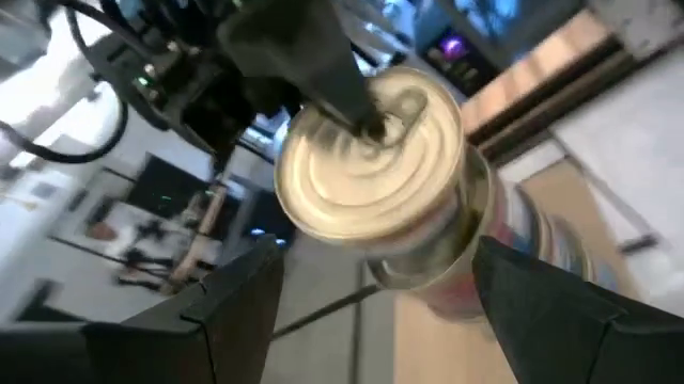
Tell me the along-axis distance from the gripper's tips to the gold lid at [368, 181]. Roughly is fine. About 4 cm.
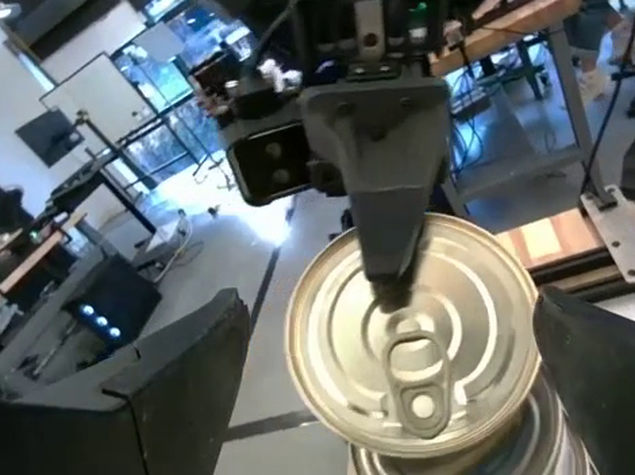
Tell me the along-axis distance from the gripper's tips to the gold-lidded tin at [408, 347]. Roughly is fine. About 2 cm.
